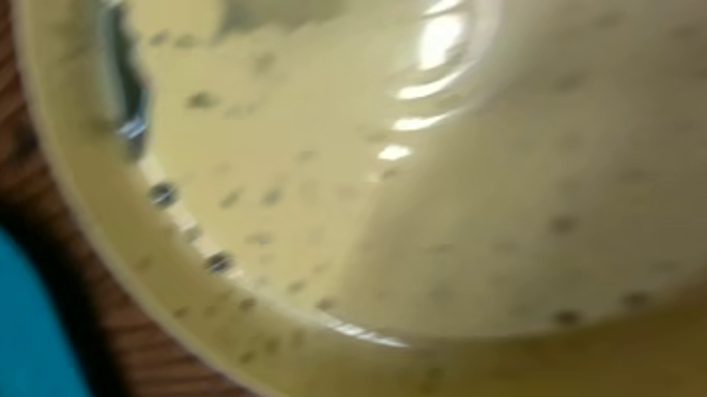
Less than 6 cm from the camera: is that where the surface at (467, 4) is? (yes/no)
no
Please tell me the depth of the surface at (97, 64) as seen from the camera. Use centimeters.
About 15.6 cm.
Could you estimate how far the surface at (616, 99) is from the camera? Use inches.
5.3 in, roughly.
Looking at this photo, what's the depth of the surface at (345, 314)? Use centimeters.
Looks like 16.3 cm.
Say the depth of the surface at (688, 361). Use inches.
Close to 5.4 in.
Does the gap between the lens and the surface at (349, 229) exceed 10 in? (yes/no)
no
